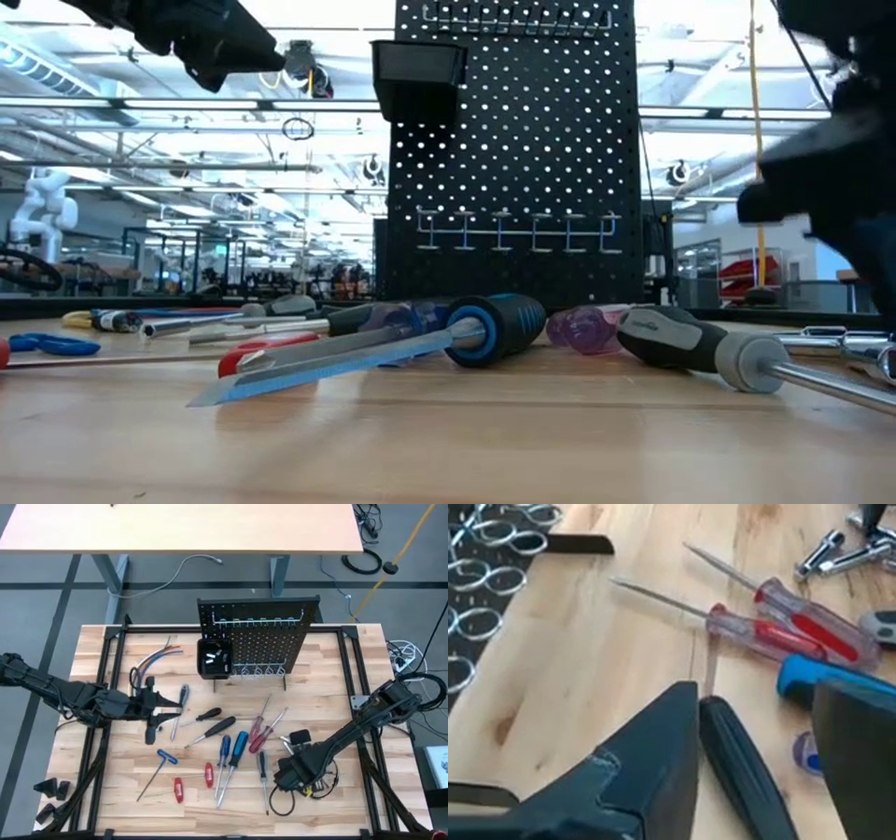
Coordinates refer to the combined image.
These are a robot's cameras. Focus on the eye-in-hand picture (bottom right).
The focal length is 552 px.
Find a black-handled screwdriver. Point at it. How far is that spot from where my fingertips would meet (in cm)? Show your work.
Where the fingertips would meet: at (764, 710), depth ≈ 11.0 cm
Black-handled screwdriver: at (750, 788), depth ≈ 31.1 cm
Ahead = object depth - fingertip depth = 31.1 - 11.0 = 20.1 cm
Right of the fingertips ≈ 1.1 cm
Down from the fingertips ≈ 7.9 cm
Straight-line distance = √(ahead² + right² + down²) = √(20.1² + 1.1² + 7.9²) = 21.6 cm
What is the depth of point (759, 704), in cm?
38.4
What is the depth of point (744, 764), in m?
0.320
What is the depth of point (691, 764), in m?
0.088
